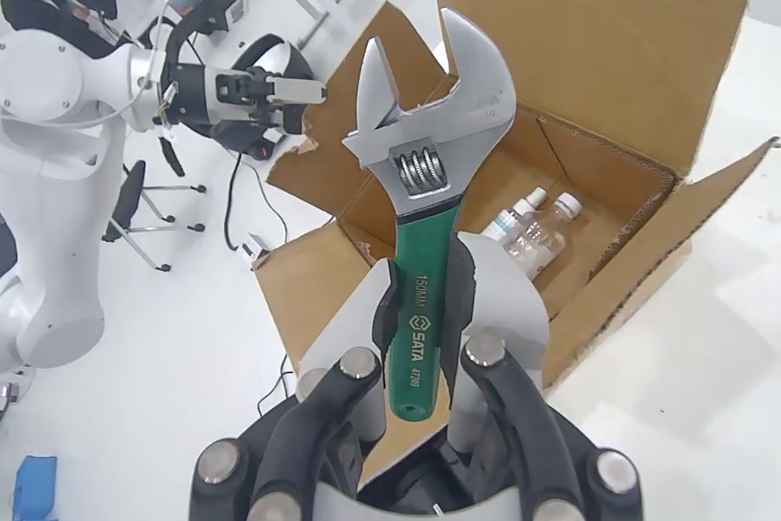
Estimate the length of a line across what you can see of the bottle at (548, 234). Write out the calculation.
Physical size ≈ 5.4 cm
Edges: (531, 218), (563, 249)
Apparent size = √((563 - 531)² + (249 - 218)²) = 45 px
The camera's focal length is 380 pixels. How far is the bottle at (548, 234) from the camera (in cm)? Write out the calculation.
Distance = focal length · physical size / apparent size = 380 · 5.4 / 45 = 45.6 cm
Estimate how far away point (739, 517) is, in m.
0.304
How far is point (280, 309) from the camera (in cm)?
41.1
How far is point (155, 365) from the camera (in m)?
2.234
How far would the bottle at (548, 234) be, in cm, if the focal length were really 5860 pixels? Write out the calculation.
Distance = focal length · physical size / apparent size = 5860 · 5.4 / 45 = 703.2 cm
